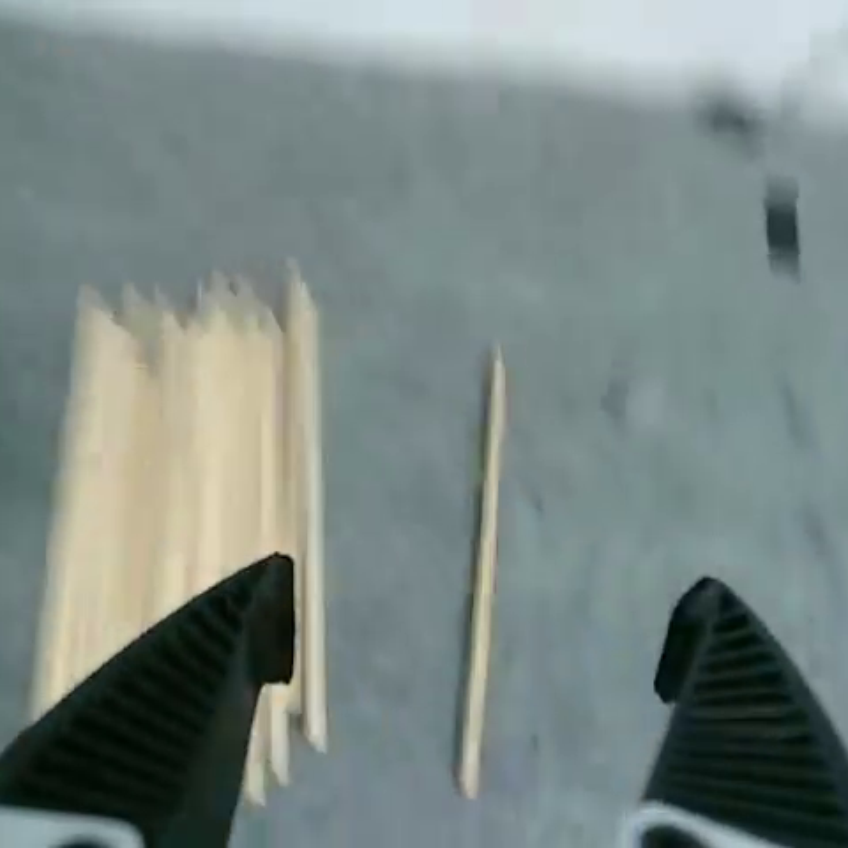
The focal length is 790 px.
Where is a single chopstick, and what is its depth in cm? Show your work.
Position in the image: (490, 483)
Edge pixels: (467, 795), (502, 359)
Apparent size = sqrt((502 - 467)^2 + (795 - 359)^2) = 437 px
Physical size: about 18.6 cm
Distance = focal length * physical size / apparent size = 790 * 18.6 / 437 = 33.6 cm
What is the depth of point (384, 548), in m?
0.327
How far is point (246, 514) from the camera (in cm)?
31.9
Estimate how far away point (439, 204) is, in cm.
39.5
